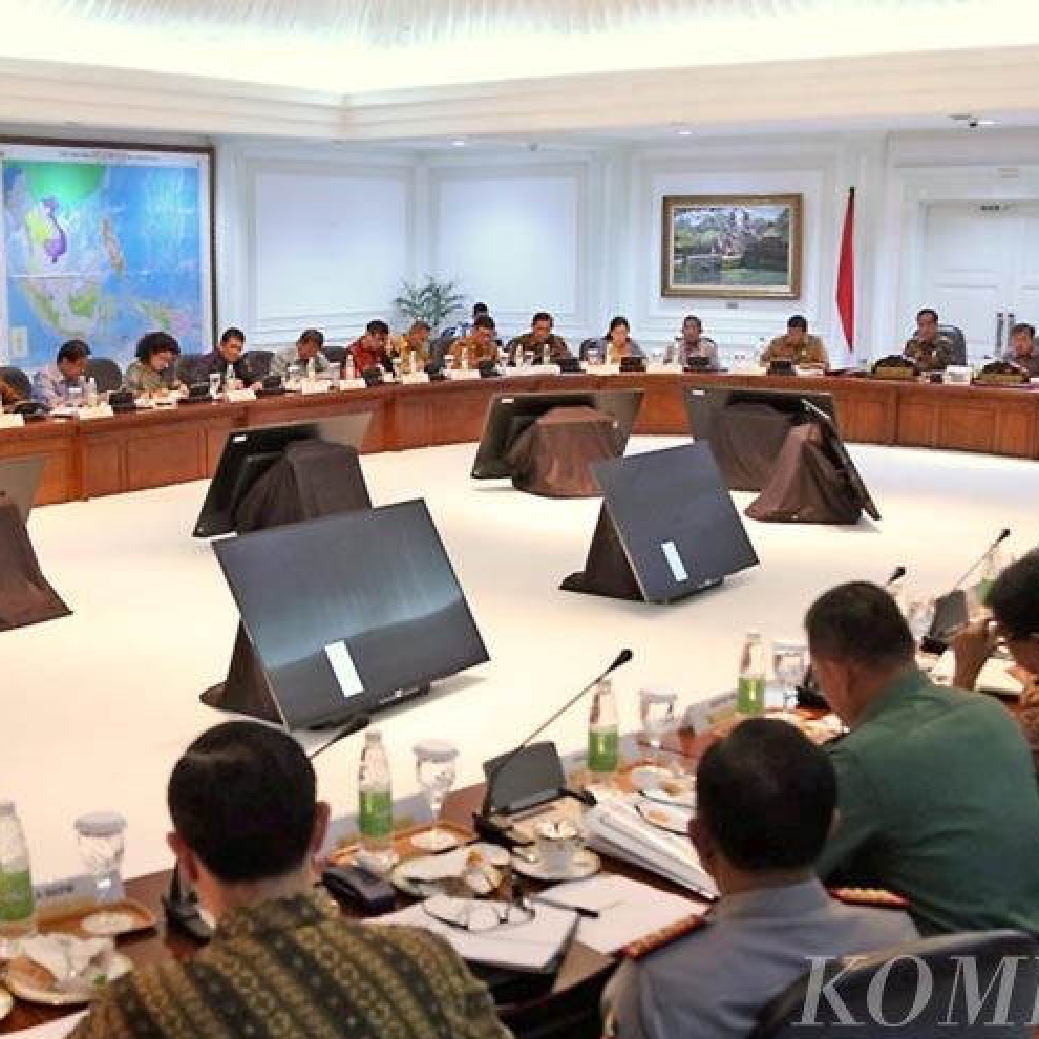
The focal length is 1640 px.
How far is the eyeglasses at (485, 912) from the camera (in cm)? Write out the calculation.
Endpoints: (421, 904), (536, 914)
True size ≈ 19.5 cm
Size in pixels = √((536 - 421)² + (914 - 904)²) = 115 px
Distance from the camera = focal length × true size / size in pixels = 1640 × 19.5 / 115 = 278.1 cm
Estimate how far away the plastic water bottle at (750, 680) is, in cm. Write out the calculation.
Endpoints: (756, 632), (749, 717)
True size ≈ 20.5 cm
Size in pixels = √((756 - 749)² + (717 - 632)²) = 85 px
Distance from the camera = focal length × true size / size in pixels = 1640 × 20.5 / 85 = 395.5 cm
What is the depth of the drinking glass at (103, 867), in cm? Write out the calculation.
Endpoints: (95, 811), (115, 904)
True size ≈ 16.6 cm
Size in pixels = √((115 - 95)² + (904 - 811)²) = 95 px
Distance from the camera = focal length × true size / size in pixels = 1640 × 16.6 / 95 = 286.6 cm
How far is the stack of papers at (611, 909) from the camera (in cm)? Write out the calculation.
Endpoints: (535, 898), (706, 909)
True size ≈ 29.8 cm
Size in pixels = √((706 - 535)² + (909 - 898)²) = 171 px
Distance from the camera = focal length × true size / size in pixels = 1640 × 29.8 / 171 = 285.8 cm
